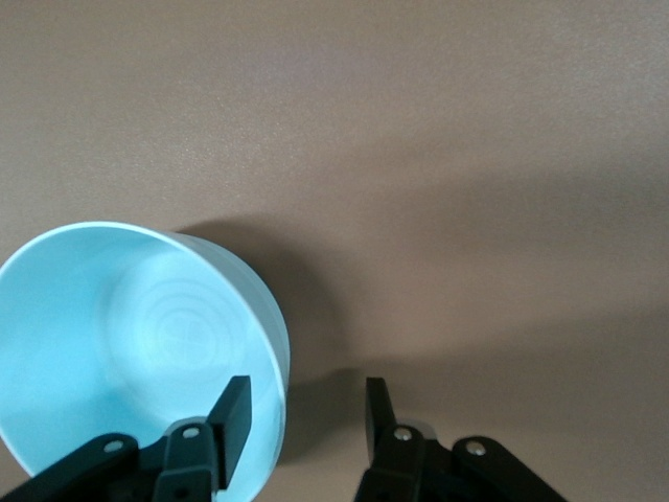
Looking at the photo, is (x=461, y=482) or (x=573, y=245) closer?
(x=461, y=482)

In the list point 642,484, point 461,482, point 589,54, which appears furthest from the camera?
point 642,484

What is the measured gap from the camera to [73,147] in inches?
6.89

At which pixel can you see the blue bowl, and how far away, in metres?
(127, 346), 0.186 metres

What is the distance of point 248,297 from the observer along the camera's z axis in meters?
0.138

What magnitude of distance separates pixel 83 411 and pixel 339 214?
0.465 feet

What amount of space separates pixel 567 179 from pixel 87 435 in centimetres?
22.1

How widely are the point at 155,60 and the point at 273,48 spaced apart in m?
0.050

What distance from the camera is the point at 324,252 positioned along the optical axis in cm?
16.5

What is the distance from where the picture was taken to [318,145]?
0.157 m

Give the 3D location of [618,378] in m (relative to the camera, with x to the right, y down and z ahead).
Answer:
(0.109, 0.049, 0.156)

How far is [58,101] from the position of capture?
17.2 cm

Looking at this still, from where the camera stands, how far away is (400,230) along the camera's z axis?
0.520 feet

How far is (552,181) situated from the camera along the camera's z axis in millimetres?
146

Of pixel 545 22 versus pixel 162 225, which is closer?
pixel 545 22

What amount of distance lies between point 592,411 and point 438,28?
0.519 feet

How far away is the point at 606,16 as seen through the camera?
133mm

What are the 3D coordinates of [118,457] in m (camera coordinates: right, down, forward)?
(-0.057, 0.053, 0.104)
